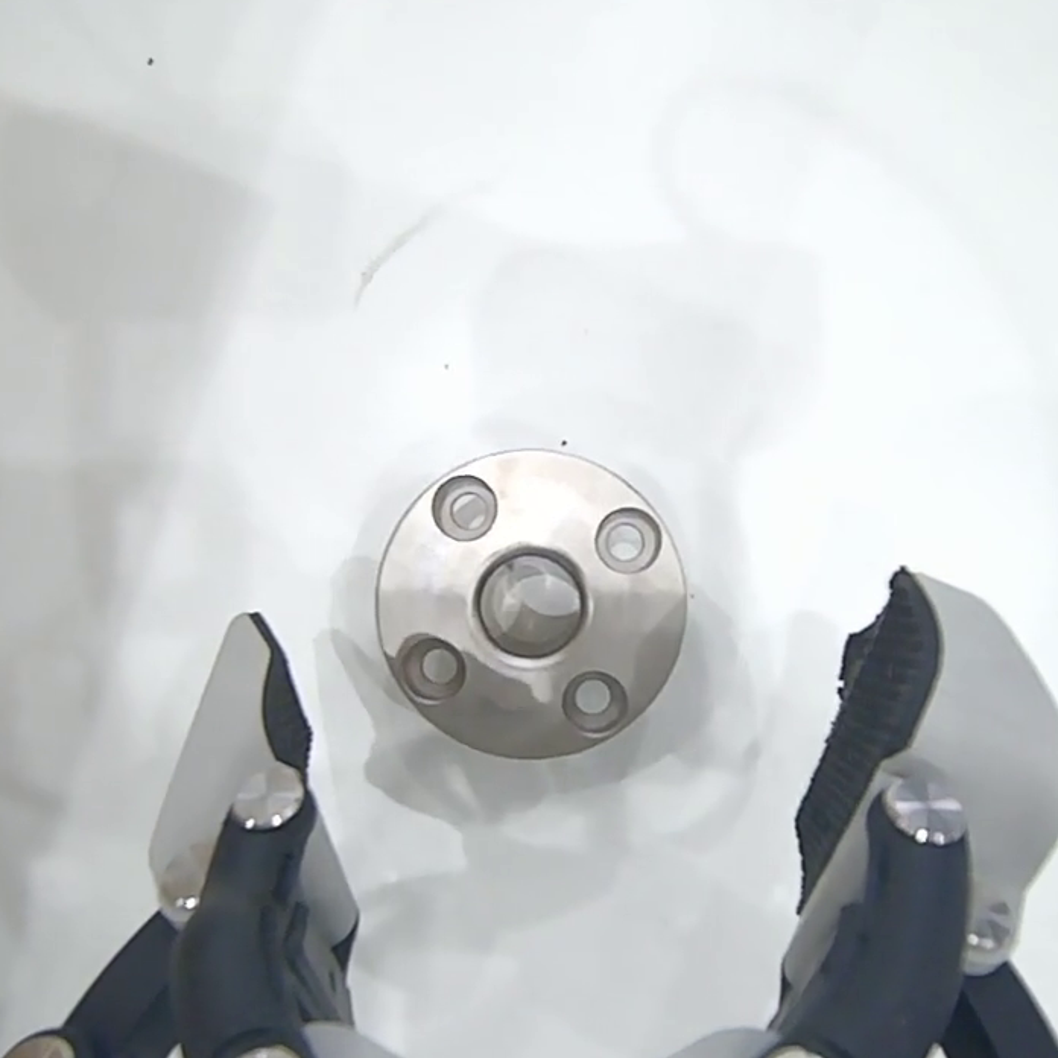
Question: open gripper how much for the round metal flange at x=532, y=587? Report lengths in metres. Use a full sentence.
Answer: The round metal flange at x=532, y=587 has a width of 0.055 metres.

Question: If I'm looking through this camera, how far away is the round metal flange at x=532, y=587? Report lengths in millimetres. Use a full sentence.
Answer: The distance between the lens and the round metal flange at x=532, y=587 is 134 millimetres.

